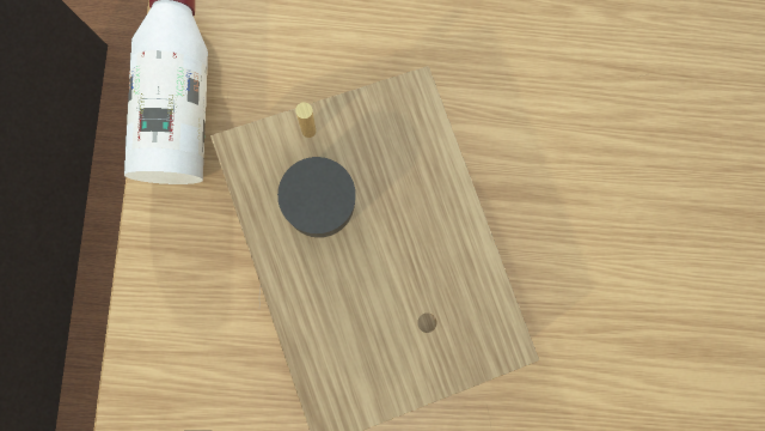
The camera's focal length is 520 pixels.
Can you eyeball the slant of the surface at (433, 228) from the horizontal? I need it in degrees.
0
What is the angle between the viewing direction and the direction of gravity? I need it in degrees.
8
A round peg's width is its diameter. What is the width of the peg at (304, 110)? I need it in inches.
0.4
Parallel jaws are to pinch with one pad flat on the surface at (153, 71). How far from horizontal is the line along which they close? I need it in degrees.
85
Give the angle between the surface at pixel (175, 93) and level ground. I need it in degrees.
28
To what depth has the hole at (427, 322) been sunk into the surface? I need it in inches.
0.3
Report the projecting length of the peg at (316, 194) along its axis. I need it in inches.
1.3
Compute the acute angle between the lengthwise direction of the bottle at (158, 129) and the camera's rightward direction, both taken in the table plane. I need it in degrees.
90
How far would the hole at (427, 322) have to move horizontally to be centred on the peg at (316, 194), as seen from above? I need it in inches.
4.1
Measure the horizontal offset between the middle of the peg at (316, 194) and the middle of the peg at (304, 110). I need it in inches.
1.9
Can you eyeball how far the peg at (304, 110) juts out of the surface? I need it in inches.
1.7
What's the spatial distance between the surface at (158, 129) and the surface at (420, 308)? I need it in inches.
8.0
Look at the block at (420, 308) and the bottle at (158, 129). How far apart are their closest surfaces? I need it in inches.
0.4
